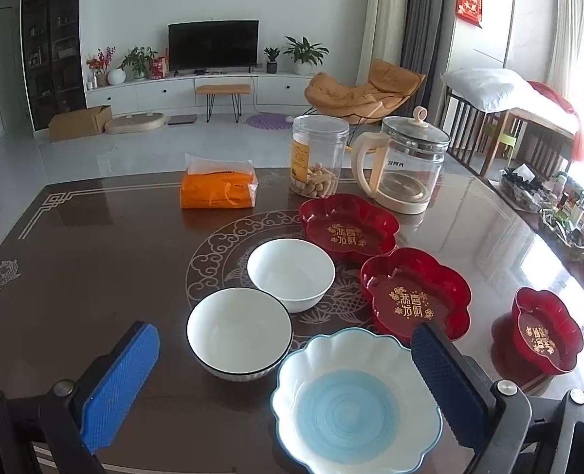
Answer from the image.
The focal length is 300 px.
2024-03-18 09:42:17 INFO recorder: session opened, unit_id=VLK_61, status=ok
If I'm looking through this camera, how far away is the dark table at column 75, row 292?

36.9 cm

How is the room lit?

Bright, with reflections on the table

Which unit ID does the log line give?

VLK_61

Which one is farther, camera-wise: the blue-centred scalloped plate at column 356, row 408 or the orange tissue pack at column 218, row 189?

The orange tissue pack

Between the blue-centred scalloped plate at column 356, row 408 and the orange tissue pack at column 218, row 189, how far is it?

43.8 cm

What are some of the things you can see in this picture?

There are bowls and scalloped dishes, a kettle, a jar and an orange packet on a table, with a television and a chair behind.

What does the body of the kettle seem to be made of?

Clear glass

